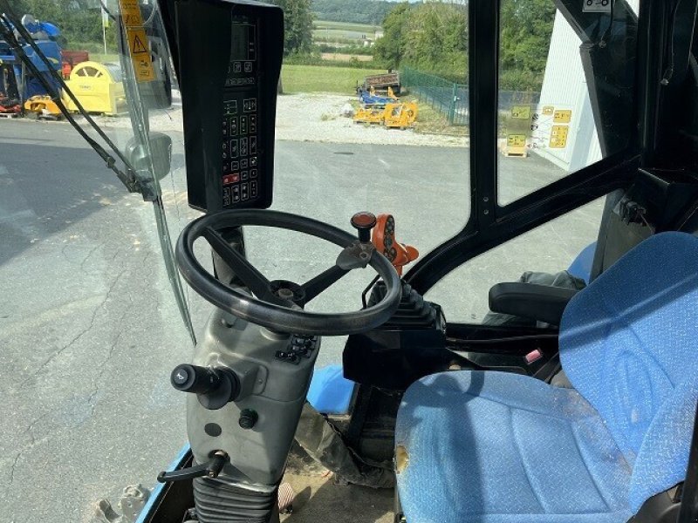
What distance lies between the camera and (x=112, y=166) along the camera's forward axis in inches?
49.7

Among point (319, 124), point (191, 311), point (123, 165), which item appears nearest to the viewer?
point (123, 165)

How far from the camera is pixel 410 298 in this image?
170 centimetres

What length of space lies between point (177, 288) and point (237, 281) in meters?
0.15

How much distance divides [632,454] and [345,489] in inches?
34.2

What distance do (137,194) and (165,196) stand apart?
0.20 feet

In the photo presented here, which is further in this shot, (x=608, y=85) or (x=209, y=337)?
(x=608, y=85)

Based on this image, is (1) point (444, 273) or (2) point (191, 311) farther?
(1) point (444, 273)

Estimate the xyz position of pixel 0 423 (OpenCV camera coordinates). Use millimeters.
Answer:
(-859, 399, 1484)

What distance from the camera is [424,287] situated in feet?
6.49

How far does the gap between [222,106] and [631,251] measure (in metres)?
1.09

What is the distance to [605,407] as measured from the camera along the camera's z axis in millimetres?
1522

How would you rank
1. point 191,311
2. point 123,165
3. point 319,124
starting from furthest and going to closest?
point 319,124 → point 191,311 → point 123,165

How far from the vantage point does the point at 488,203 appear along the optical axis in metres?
1.87

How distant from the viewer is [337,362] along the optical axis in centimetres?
211

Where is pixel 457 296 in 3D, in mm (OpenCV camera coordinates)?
(382, 124, 2119)

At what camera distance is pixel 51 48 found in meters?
1.07

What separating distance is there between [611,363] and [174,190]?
115cm

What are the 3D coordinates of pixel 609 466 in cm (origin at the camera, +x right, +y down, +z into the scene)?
(62, 49, 143)

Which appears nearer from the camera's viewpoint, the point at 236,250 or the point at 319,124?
the point at 236,250

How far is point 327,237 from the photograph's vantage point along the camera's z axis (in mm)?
1451

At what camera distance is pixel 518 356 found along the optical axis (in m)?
2.01

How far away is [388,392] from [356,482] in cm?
30
